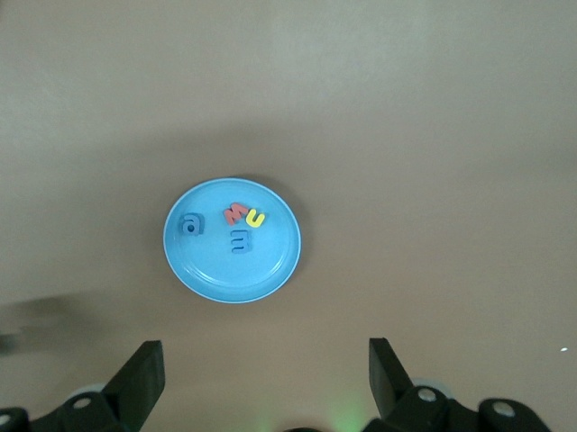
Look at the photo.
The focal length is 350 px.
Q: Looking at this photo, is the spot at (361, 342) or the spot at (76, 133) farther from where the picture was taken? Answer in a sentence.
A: Comparing how far the spot at (361, 342) and the spot at (76, 133) are from the camera, the farther is the spot at (361, 342).
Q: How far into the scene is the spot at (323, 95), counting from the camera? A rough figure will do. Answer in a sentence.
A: The spot at (323, 95) is at a depth of 459 mm.
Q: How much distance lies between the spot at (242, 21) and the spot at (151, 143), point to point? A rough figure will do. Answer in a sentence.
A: The straight-line distance between the spot at (242, 21) and the spot at (151, 143) is 198 mm.
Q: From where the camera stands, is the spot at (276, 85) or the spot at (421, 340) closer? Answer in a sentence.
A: Looking at the spot at (276, 85) and the spot at (421, 340), what sits nearer the lens is the spot at (276, 85).
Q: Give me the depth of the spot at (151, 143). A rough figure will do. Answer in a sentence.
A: Measured from the camera, the spot at (151, 143) is 475 mm away.
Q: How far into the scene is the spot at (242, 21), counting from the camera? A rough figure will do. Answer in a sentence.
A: The distance from the camera to the spot at (242, 21) is 427 mm.
